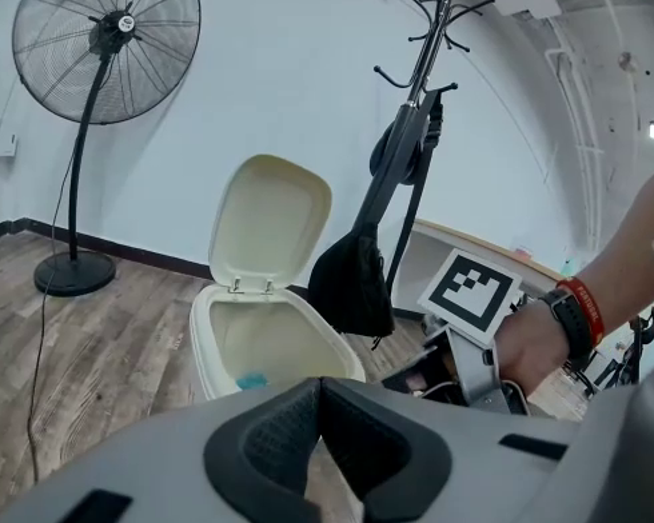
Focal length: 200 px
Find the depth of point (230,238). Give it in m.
0.31

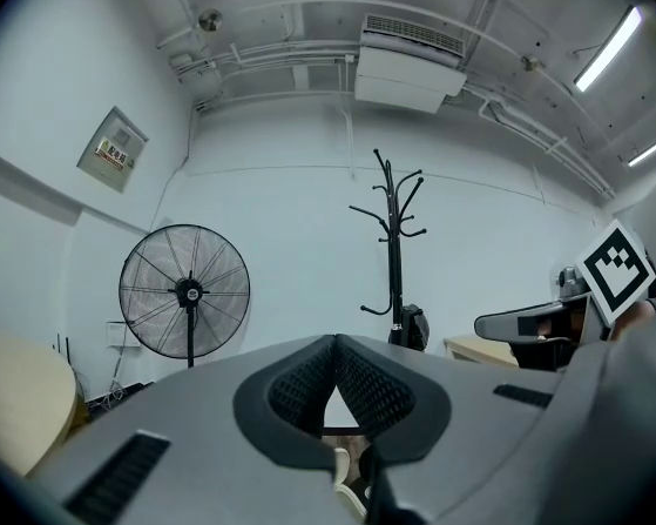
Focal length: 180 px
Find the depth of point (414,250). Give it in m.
1.36

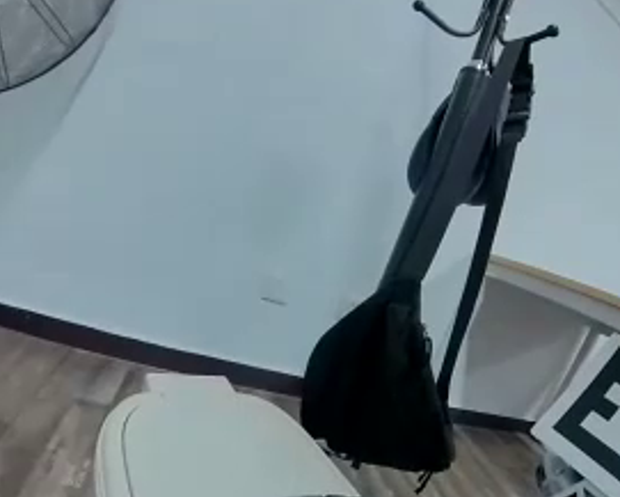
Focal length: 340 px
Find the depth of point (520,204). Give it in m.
1.36

